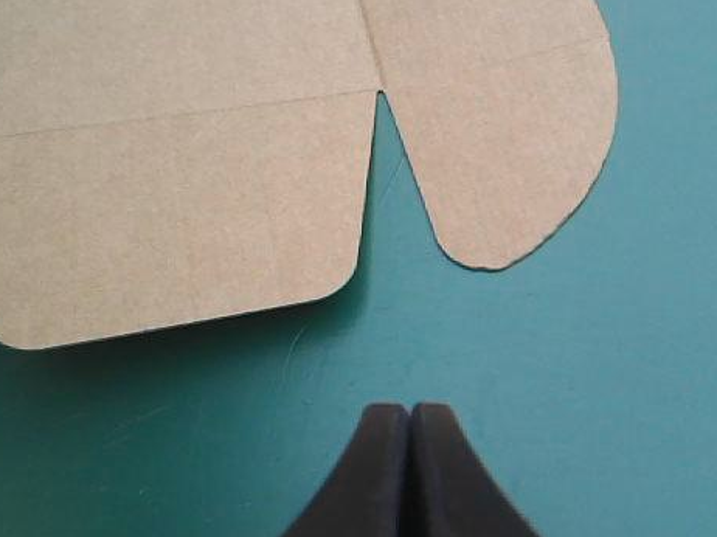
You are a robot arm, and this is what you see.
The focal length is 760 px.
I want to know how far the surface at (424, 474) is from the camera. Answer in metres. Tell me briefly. It's about 0.096m away.
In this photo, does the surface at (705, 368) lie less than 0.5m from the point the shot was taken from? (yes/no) Yes.
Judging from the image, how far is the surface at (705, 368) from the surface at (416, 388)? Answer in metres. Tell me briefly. Somewhere around 0.100m.
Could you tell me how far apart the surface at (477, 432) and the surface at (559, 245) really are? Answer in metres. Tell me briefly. Straight line: 0.078m.
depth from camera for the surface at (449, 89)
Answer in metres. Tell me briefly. Its depth is about 0.291m.
